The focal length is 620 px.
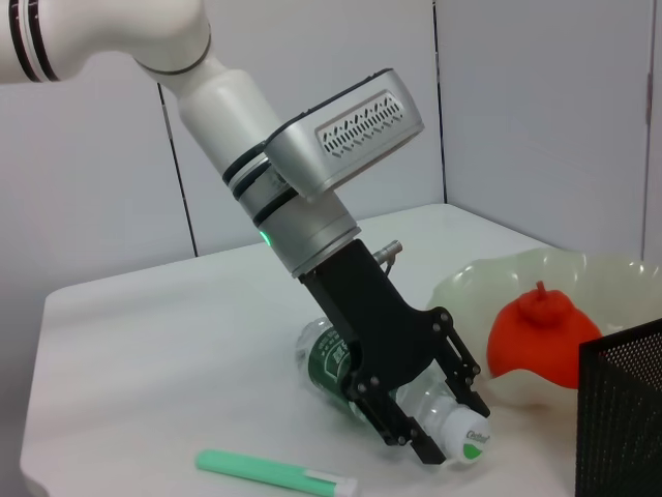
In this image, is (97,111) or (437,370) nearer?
(437,370)

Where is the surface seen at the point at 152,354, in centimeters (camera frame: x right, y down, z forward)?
(-18.4, 10.4, 62.4)

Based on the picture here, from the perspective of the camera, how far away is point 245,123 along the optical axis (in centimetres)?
39.6

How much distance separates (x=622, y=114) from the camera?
62.4cm

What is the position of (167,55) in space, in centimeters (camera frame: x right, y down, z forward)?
(-10.7, -12.2, 39.5)

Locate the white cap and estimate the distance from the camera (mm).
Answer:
(462,433), 392 mm

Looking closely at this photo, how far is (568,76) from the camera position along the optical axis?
2.233 feet

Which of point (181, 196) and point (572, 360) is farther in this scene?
point (181, 196)

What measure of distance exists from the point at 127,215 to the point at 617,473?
2.261 ft

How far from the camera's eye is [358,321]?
0.383 metres

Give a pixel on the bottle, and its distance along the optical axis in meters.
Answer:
(337, 357), 0.455 meters

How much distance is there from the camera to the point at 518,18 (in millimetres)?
734

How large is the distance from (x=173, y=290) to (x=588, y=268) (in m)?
0.478

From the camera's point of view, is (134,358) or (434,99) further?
(434,99)

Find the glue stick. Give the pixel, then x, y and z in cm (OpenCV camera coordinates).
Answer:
[274, 474], at (-4.2, 15.1, 42.3)

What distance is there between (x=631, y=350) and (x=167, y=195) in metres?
0.653

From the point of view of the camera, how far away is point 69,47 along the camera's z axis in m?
0.391

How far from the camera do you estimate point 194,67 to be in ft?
1.338

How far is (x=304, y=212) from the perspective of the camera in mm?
382

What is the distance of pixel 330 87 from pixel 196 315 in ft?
1.253
